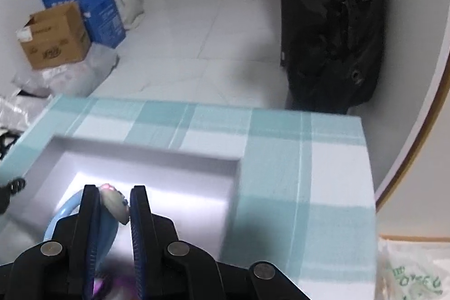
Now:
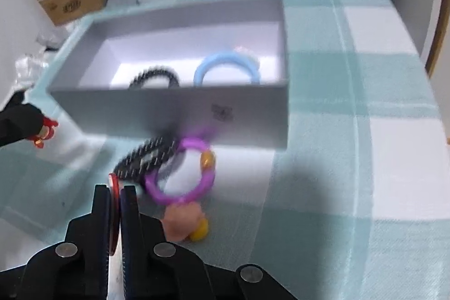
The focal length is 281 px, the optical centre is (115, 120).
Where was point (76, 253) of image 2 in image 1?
on the gripper
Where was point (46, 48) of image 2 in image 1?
[20, 92]
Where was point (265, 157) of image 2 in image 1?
out of view
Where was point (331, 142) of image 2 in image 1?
hidden
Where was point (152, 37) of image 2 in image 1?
[108, 162]
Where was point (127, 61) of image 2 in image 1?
[83, 173]
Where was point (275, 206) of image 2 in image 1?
out of view
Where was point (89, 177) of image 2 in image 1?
hidden
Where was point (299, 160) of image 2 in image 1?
out of view
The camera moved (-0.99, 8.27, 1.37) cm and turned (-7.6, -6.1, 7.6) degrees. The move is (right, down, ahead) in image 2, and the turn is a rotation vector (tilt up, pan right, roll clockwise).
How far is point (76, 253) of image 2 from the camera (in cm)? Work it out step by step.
Same point in image 1: it moves with the camera, so can't triangulate
Estimated depth ~ 7.6 cm
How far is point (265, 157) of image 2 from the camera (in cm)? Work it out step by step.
Same point in image 1: out of view, so can't triangulate
Estimated depth ~ 16.7 cm
